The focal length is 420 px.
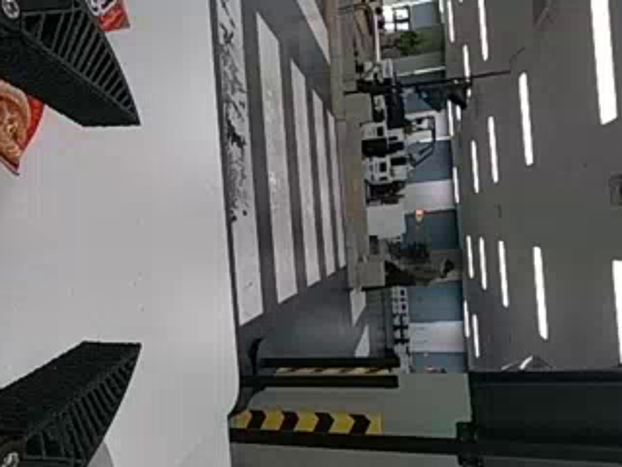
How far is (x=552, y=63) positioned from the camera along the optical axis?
15.893ft

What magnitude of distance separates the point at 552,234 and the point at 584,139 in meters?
1.47

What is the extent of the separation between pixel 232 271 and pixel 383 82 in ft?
24.94

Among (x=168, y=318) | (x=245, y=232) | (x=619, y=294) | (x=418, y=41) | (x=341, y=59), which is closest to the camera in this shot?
(x=168, y=318)

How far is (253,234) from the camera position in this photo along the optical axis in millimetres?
2799

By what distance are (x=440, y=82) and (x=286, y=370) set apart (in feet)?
16.17

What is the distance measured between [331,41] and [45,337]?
6.89m

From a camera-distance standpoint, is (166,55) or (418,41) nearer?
(166,55)

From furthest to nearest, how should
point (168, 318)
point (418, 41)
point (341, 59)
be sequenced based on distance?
point (418, 41), point (341, 59), point (168, 318)

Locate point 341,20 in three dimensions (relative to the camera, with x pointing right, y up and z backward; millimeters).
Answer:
(471, 3406, -6735)

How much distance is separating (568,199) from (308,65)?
324.5 cm

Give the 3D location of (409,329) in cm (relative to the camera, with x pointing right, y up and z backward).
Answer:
(320.1, -316.8, -1407.2)

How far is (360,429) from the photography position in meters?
2.15

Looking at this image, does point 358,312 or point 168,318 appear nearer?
point 168,318

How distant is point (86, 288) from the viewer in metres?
0.35

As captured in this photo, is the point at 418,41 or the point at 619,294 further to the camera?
the point at 418,41

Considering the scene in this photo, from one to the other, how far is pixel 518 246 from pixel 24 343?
7.58m

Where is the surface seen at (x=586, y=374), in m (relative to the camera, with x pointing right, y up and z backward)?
(0.877, -0.451, -1.386)

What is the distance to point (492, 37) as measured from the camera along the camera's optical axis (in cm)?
756.9

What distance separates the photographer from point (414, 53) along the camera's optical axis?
13.70 m

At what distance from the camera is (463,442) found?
1.32 meters

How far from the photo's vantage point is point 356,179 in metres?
7.61

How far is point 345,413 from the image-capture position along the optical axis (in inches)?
88.54
